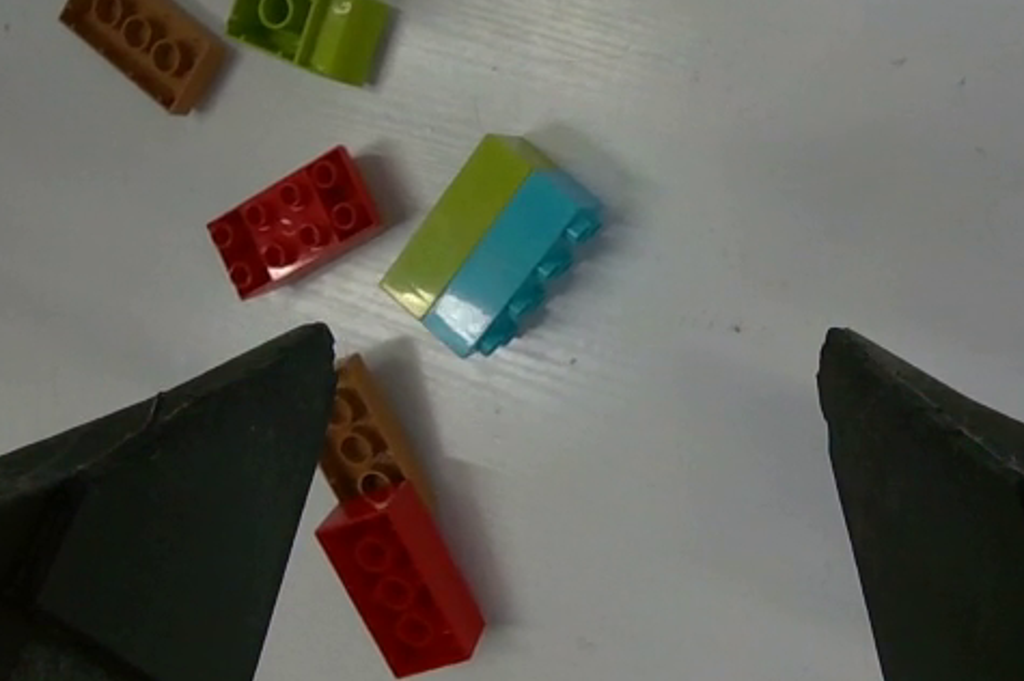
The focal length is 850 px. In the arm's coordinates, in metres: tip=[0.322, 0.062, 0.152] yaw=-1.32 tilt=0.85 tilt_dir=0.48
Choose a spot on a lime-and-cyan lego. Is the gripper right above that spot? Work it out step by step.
Lime-and-cyan lego: at (494, 242)
Going straight down, the gripper lands at: (698, 274)
Error right in the picture ≈ -0.061 m
Error up in the picture ≈ 0.012 m
Picture right, in the arm's axes = (cos(yaw), sin(yaw)) = (cos(-1.32), sin(-1.32)) = (0.248, -0.969)
Picture up, in the arm's axes = (-sin(yaw), cos(yaw)) = (0.969, 0.248)
Move = error right × picture right + error up × picture up = -0.061 × (0.248, -0.969) + 0.012 × (0.969, 0.248) = (-0.003, 0.062) m
Goal = tip + move = (0.322, 0.062) + (-0.003, 0.062) = (0.319, 0.124) m
Length of the move = √((-0.003)² + 0.062²) = 0.062 m
Lined up (within 0.02 m)? 0.062 ≥ 0.02, so no
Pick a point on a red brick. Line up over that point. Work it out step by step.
Red brick: at (397, 580)
Going straight down, the gripper lands at: (698, 274)
Error right in the picture ≈ -0.101 m
Error up in the picture ≈ -0.106 m
Picture right, in the arm's axes = (cos(yaw), sin(yaw)) = (cos(-1.32), sin(-1.32)) = (0.248, -0.969)
Picture up, in the arm's axes = (-sin(yaw), cos(yaw)) = (0.969, 0.248)
Move = error right × picture right + error up × picture up = -0.101 × (0.248, -0.969) + (-0.106) × (0.969, 0.248) = (-0.128, 0.072) m
Goal = tip + move = (0.322, 0.062) + (-0.128, 0.072) = (0.194, 0.134) m
Length of the move = √((-0.128)² + 0.072²) = 0.147 m
Lined up before moving (within 0.02 m)? 0.147 ≥ 0.02, so no
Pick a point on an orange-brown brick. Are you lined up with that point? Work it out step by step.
Orange-brown brick: at (356, 429)
Going straight down, the gripper lands at: (698, 274)
Error right in the picture ≈ -0.120 m
Error up in the picture ≈ -0.057 m
Picture right, in the arm's axes = (cos(yaw), sin(yaw)) = (cos(-1.32), sin(-1.32)) = (0.248, -0.969)
Picture up, in the arm's axes = (-sin(yaw), cos(yaw)) = (0.969, 0.248)
Move = error right × picture right + error up × picture up = -0.120 × (0.248, -0.969) + (-0.057) × (0.969, 0.248) = (-0.085, 0.102) m
Goal = tip + move = (0.322, 0.062) + (-0.085, 0.102) = (0.237, 0.164) m
Length of the move = √((-0.085)² + 0.102²) = 0.133 m
Lined up (within 0.02 m)? 0.133 ≥ 0.02, so no
